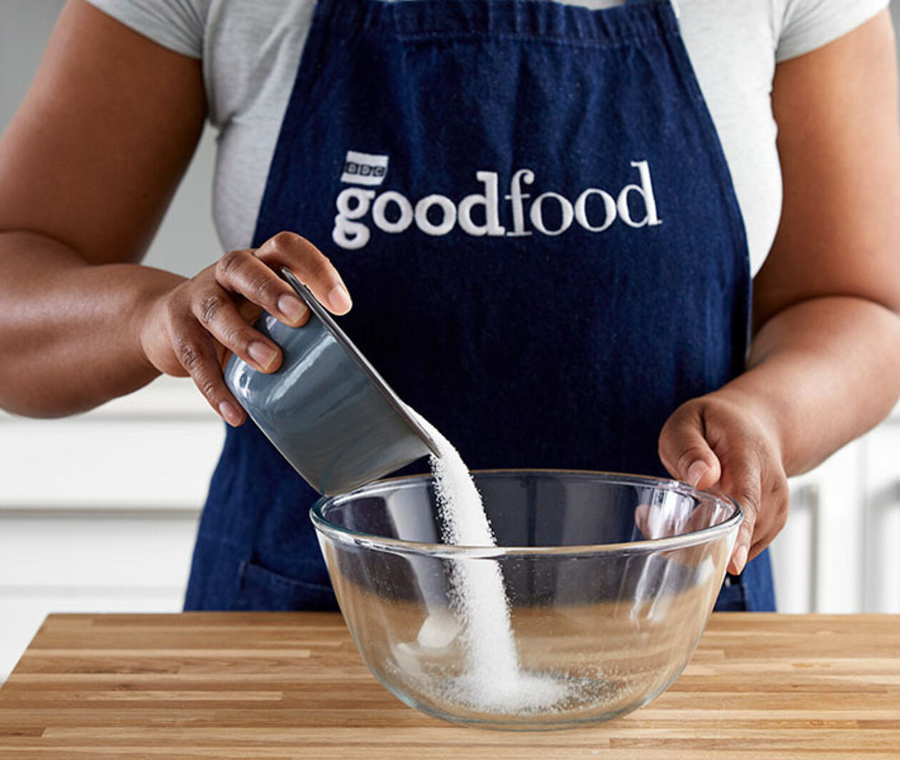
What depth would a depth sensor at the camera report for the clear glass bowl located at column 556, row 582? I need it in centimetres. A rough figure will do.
about 84 cm
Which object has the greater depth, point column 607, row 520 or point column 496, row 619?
point column 607, row 520
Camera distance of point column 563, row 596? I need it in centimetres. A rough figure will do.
about 85 cm
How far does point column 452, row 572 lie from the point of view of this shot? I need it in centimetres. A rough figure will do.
about 84 cm
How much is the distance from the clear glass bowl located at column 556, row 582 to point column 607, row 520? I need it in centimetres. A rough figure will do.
about 17 cm
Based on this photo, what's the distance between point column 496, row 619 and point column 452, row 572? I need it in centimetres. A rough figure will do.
about 4 cm
